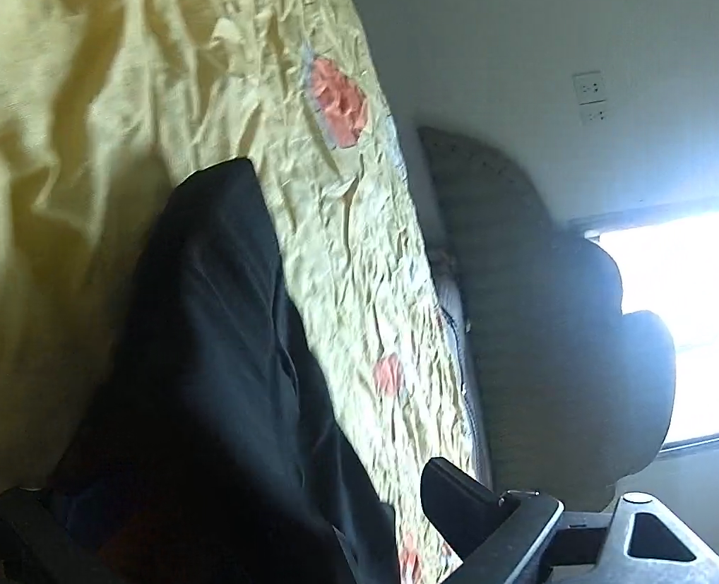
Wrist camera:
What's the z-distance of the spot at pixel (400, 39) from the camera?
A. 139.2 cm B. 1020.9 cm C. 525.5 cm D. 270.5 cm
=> A.
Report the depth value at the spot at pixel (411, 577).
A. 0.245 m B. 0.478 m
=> B.
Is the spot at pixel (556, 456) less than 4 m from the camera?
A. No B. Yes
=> B.
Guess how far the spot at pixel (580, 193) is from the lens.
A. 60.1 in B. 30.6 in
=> A.
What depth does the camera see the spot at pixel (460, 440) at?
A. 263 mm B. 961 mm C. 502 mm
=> B.
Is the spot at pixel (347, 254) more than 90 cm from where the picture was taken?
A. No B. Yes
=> A.
